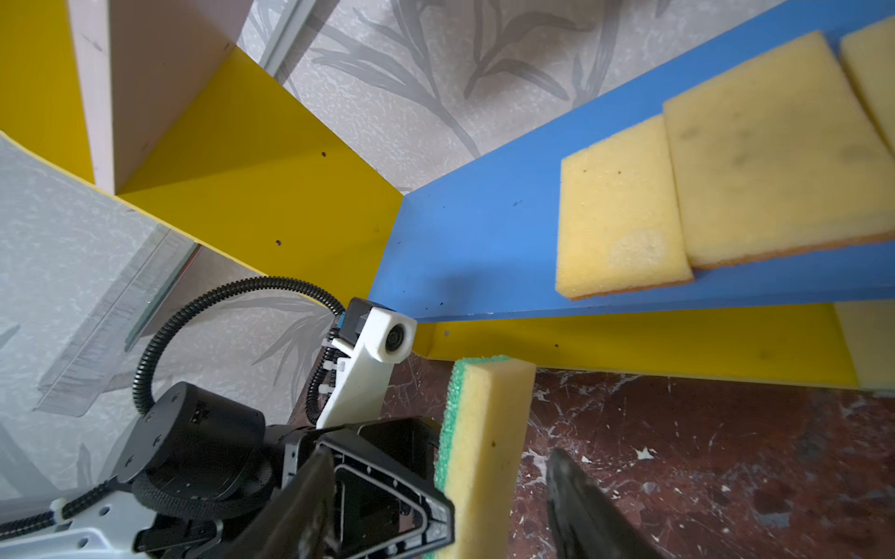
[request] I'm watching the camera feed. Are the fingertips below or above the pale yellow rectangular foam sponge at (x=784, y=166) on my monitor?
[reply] below
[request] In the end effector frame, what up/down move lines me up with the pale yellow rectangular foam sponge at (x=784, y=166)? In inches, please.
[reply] up 2.6 in
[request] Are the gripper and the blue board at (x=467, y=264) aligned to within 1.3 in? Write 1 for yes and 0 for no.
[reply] 0
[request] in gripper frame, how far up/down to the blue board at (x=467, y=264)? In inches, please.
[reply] down 1.6 in
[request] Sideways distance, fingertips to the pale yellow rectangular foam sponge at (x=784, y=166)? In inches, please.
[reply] right 6.7 in
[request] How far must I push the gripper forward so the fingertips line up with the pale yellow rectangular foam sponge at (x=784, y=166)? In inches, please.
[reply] 3.7 in
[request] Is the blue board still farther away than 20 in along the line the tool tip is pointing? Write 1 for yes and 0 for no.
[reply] 0
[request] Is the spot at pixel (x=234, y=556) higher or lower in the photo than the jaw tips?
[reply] lower
